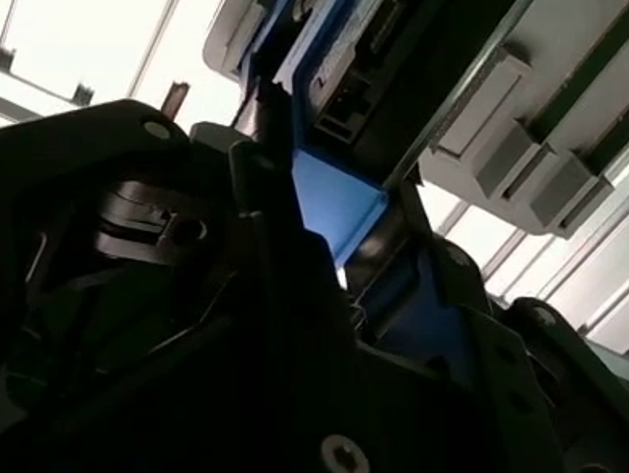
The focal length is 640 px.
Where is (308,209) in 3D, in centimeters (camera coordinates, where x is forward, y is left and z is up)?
(13.0, 0.1, 0.6)

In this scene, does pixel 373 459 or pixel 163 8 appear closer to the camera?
pixel 373 459

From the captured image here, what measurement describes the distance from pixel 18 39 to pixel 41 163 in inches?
9.31

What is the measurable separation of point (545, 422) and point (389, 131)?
62 millimetres

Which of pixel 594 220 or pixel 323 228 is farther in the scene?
pixel 594 220

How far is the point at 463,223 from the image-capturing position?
35.4 centimetres

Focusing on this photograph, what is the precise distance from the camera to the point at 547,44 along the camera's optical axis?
0.289 m

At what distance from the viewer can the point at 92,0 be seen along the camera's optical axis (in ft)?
0.907

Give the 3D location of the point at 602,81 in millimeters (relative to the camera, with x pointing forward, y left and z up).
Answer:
(299, -135, 73)

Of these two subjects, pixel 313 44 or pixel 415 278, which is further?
pixel 313 44

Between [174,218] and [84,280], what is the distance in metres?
0.017

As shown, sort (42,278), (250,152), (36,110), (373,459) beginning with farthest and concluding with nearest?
(36,110), (250,152), (42,278), (373,459)

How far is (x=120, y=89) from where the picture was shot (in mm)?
301

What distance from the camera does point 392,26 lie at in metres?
0.120

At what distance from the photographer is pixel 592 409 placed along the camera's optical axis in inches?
4.17

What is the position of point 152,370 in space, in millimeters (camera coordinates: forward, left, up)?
(74, 19, -15)

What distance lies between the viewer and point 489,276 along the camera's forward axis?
0.376 m

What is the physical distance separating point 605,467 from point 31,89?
0.945 feet

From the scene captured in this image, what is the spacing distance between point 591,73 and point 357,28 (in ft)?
0.694

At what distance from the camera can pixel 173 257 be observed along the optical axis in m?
0.106

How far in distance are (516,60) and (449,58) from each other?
0.597ft

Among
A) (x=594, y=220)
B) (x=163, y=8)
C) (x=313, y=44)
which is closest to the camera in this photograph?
(x=313, y=44)

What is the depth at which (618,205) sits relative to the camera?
350 mm
